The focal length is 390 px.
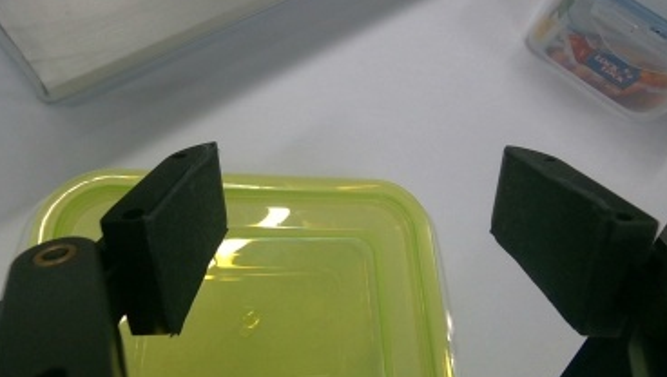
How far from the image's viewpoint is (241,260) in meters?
0.20

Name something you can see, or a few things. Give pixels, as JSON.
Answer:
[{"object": "wire basket", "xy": [131, 24]}]

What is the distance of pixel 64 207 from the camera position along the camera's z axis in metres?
0.14

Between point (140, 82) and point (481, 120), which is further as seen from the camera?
point (481, 120)

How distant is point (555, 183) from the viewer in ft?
0.28

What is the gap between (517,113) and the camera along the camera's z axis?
277 millimetres

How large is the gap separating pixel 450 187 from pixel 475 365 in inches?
3.89

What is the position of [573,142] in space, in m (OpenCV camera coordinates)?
(0.171, -0.033, 0.278)

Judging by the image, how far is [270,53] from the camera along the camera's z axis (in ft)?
0.82

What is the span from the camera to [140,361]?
172 millimetres

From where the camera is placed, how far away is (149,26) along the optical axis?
0.22m

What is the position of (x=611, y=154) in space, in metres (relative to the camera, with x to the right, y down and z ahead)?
(0.201, -0.024, 0.282)

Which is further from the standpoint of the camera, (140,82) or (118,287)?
(140,82)

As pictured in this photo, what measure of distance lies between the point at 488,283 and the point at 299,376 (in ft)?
0.38

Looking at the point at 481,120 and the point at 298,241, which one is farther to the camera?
the point at 481,120

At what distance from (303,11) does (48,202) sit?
200mm

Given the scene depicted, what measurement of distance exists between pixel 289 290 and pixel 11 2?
21.5 centimetres

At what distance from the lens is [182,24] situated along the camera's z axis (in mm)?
227
